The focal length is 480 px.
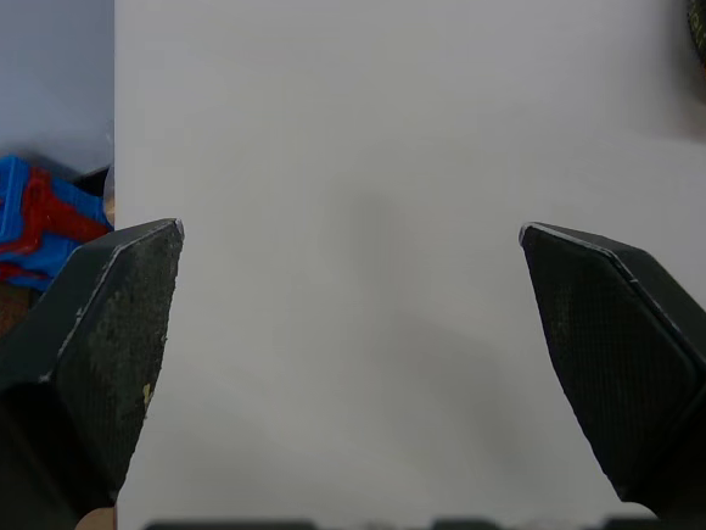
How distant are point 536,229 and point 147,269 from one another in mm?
74

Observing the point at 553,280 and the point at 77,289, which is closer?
the point at 77,289

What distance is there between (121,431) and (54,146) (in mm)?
981

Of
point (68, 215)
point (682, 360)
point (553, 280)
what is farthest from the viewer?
point (68, 215)

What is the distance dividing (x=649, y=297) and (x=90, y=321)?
0.073 m

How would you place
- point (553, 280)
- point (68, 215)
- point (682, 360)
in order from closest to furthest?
point (682, 360) < point (553, 280) < point (68, 215)

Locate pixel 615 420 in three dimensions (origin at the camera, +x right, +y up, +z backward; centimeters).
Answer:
(3.8, -2.3, -7.1)

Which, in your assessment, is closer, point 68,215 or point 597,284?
point 597,284

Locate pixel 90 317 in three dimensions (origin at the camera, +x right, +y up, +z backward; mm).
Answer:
(-33, -7, -59)

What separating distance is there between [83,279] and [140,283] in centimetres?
1.2

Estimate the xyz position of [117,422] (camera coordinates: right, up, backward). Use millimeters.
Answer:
(-33, -22, -67)

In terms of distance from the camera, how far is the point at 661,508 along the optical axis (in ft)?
0.210

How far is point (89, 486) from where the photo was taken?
0.063m

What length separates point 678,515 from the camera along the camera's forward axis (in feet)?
0.202

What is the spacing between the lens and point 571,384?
0.082 meters

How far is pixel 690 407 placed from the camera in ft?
0.190

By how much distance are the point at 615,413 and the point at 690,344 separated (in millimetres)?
17

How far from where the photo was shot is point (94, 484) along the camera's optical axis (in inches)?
2.47

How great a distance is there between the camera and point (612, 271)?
71 mm

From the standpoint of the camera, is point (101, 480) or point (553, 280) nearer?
point (101, 480)

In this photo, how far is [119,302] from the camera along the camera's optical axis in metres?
0.067

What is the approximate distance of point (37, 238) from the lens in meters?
0.877
